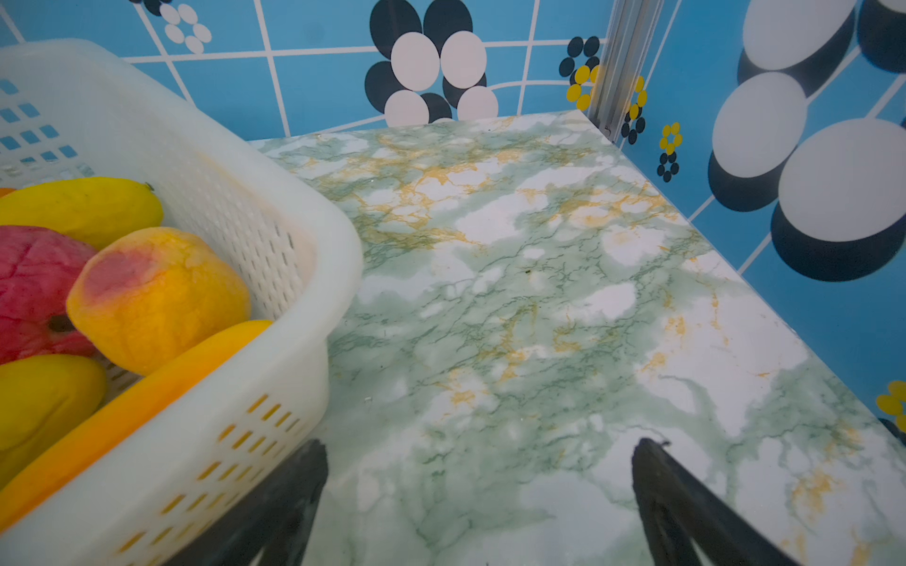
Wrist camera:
Are my fingertips within 30 cm of the orange-green fruit @ (155, 293)?
yep
Left/right offset of the basket @ (281, 254) with respect to the end effector? Tell me briefly.
Something like 8.3 cm to the left.
How far in front of the tool tip does the basket @ (281, 254) sit along the approach axis, ignoring sideways offset? Tell me briefly.
About 6.5 cm.
